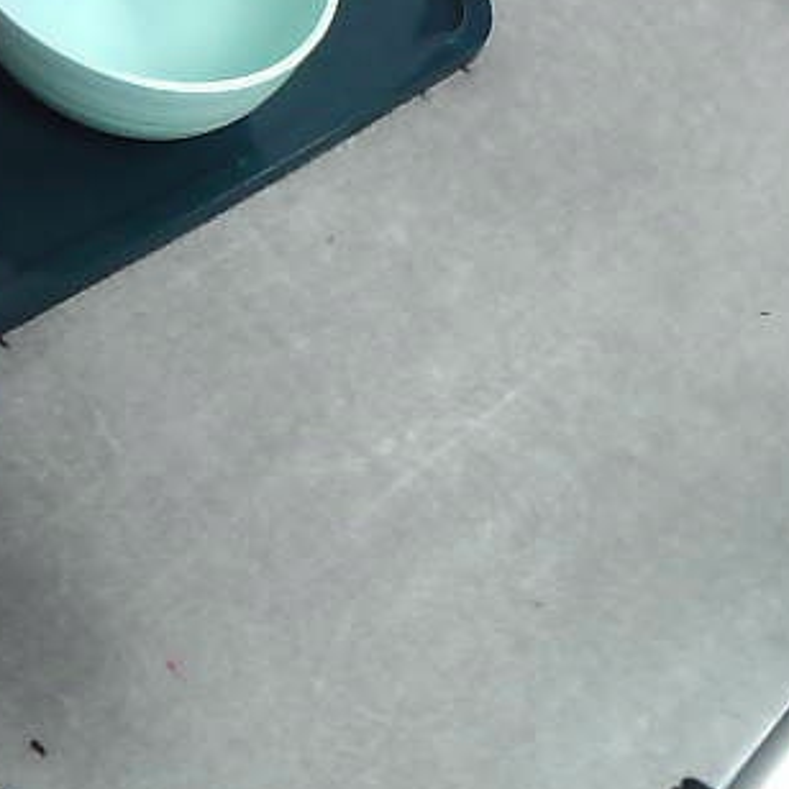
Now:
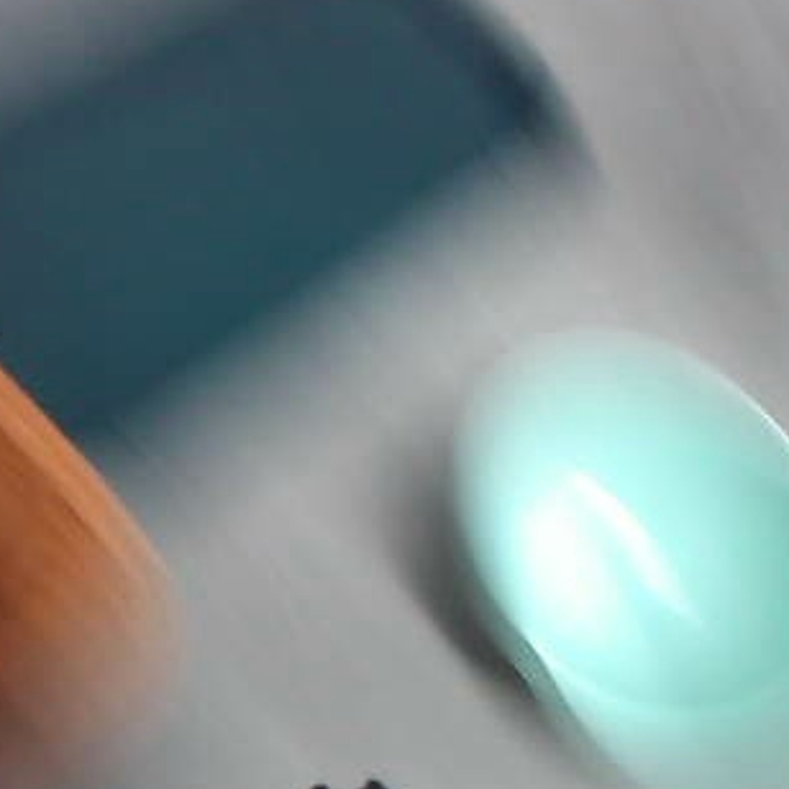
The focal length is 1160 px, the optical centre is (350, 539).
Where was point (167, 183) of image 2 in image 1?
out of view
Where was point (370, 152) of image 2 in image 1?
out of view
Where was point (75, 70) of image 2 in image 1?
out of view
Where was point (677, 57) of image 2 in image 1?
out of view
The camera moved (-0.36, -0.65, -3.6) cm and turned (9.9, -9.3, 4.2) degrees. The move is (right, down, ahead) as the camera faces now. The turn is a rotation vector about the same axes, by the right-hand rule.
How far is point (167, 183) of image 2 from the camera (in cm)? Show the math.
Match in image 1: out of view, so can't triangulate
Estimated depth: about 47.5 cm
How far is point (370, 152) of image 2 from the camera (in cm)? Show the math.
Match in image 1: out of view, so can't triangulate
Estimated depth: about 50.5 cm
